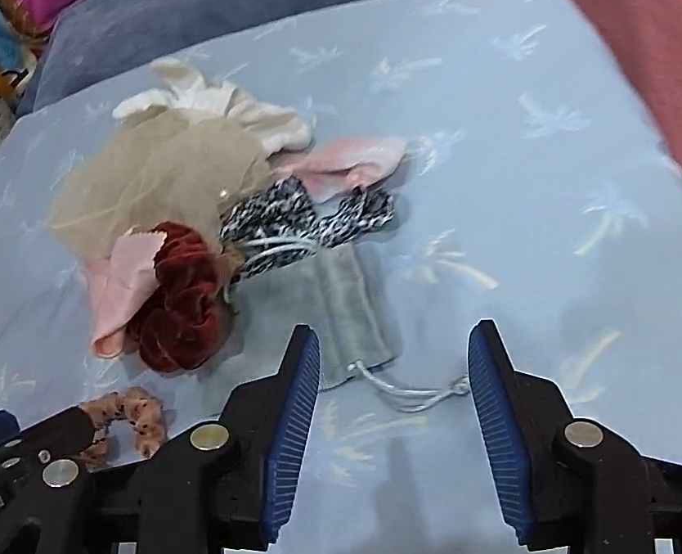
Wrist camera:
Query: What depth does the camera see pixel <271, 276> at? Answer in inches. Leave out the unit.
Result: 10.5
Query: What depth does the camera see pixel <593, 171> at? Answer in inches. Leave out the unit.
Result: 9.9
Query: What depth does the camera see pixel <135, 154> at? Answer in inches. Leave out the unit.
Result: 10.7
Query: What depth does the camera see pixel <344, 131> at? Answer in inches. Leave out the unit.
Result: 12.9
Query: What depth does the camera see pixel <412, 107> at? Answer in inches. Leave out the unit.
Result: 12.6
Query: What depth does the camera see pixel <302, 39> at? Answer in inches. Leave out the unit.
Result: 16.3
